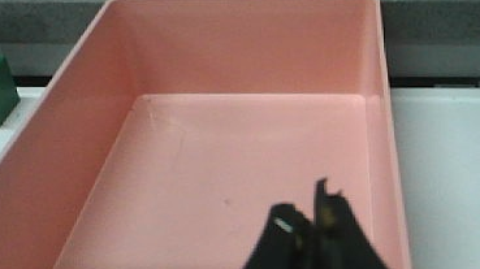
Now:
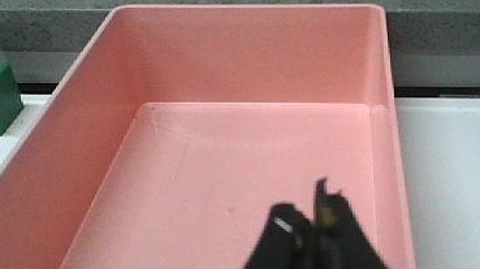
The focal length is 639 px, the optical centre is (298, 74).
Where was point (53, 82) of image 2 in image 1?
[49, 75]
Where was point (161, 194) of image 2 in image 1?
[158, 185]
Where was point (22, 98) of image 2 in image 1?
[18, 90]
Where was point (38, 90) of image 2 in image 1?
[34, 82]
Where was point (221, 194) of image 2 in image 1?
[218, 185]
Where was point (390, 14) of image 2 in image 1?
[385, 4]
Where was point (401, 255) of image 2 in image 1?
[396, 246]
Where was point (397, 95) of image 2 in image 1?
[392, 85]
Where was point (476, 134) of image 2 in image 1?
[471, 123]
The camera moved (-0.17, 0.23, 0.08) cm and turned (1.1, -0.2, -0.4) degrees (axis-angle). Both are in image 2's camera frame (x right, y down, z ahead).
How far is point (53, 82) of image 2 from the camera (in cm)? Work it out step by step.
Same point in image 1: (49, 75)
Lens distortion: small
With the camera's turn undone = (49, 75) rotated by (-1.1, 0.2, 0.4) degrees = (51, 86)
Shift in y = 86 - 82 = 4 px, too small to triangulate
Estimated depth: about 63.3 cm
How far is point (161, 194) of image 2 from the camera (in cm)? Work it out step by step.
Same point in image 1: (158, 185)
Lens distortion: small
With the camera's turn undone = (158, 185) rotated by (-1.1, 0.2, 0.4) degrees = (159, 197)
Shift in y = 197 - 194 = 3 px, too small to triangulate
Estimated depth: about 49.7 cm
